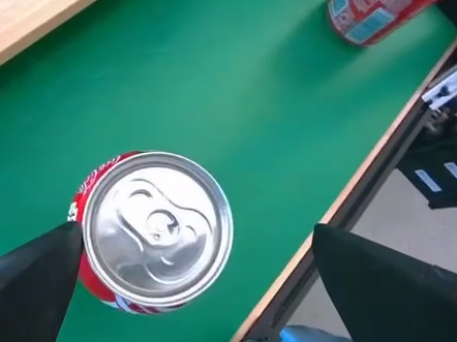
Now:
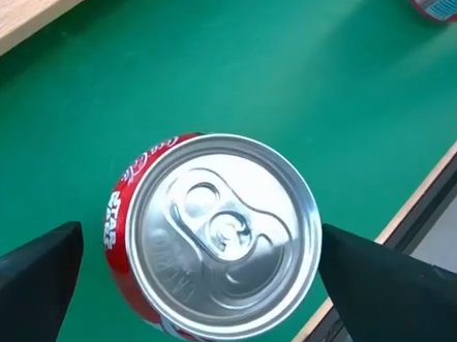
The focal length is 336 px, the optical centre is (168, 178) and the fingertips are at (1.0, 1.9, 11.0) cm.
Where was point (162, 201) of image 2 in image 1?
[109, 205]
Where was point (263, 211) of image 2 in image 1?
[188, 208]
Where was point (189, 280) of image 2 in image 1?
[133, 264]
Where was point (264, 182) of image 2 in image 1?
[189, 186]
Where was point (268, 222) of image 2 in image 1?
[192, 216]
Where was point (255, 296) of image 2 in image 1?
[185, 272]
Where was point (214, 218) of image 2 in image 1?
[150, 216]
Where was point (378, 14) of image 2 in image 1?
[309, 40]
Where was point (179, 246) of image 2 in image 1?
[123, 238]
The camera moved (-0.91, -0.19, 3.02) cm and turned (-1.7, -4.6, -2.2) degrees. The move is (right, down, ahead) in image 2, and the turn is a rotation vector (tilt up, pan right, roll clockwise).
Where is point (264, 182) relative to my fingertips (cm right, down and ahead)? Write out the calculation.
In image 1: (189, 186)
Lens distortion: small
With the camera's turn undone = (189, 186) rotated by (1.7, 4.6, 2.2) degrees = (216, 177)
Shift in x = 216 - 264 = -48 px
Pixels from centre = 216 - 168 = 48 px
Depth = (focal length * move right - pixels from centre * move ahead) / shift = (336 * (-0.91) - 48 * 3.02) / (-48) = (-305.76 - 144.96) / (-48) = -450.72 / (-48) = 9.4 cm
Right of the camera = (x - centre x) * depth / focal length = (264 - 168) * 9.4 / 336 = 2.7 cm
Down from the camera = (y - centre y) * depth / focal length = (182 - 178) * 9.4 / 336 = 0.1 cm
From the fingertips = (right, down, depth) - fingertips = (2.7, 0.1, 9.4) - (1.0, 1.9, 11.0) = (1.7, -1.8, -1.6) cm
Between the fingers? no
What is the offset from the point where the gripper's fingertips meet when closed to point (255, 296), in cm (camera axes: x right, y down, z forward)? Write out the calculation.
In image 1: (185, 272)
Lens distortion: small
With the camera's turn undone = (185, 272) rotated by (1.7, 4.6, 2.2) degrees = (209, 263)
Shift in x = 209 - 255 = -46 px
Pixels from centre = 209 - 168 = 41 px
Depth = (focal length * move right - pixels from centre * move ahead) / shift = (336 * (-0.91) - 41 * 3.02) / (-46) = (-305.76 - 123.82) / (-46) = -429.58 / (-46) = 9.3 cm
Right of the camera = (x - centre x) * depth / focal length = (255 - 168) * 9.3 / 336 = 2.4 cm
Down from the camera = (y - centre y) * depth / focal length = (296 - 178) * 9.3 / 336 = 3.3 cm
From the fingertips = (right, down, depth) - fingertips = (2.4, 3.3, 9.3) - (1.0, 1.9, 11.0) = (1.4, 1.4, -1.7) cm
Between the fingers? yes
